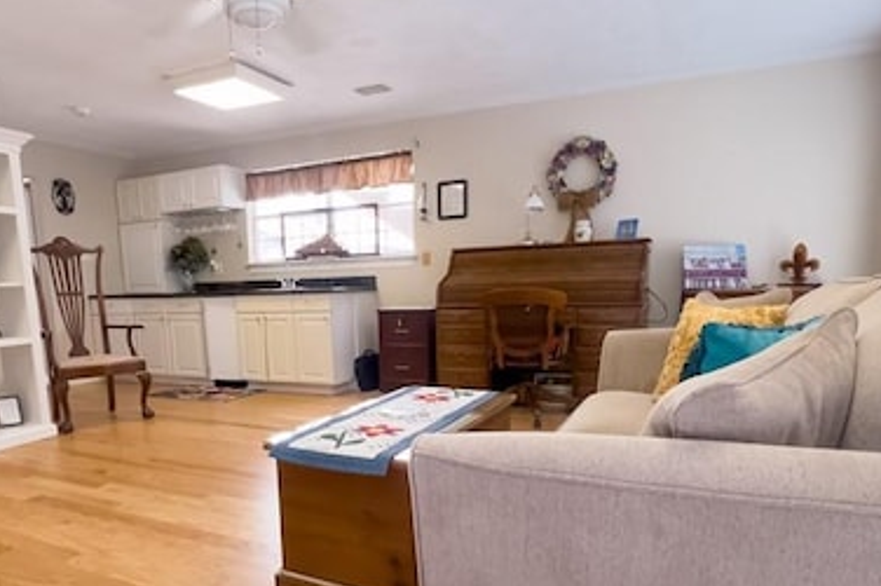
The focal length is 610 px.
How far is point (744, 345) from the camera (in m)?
1.669
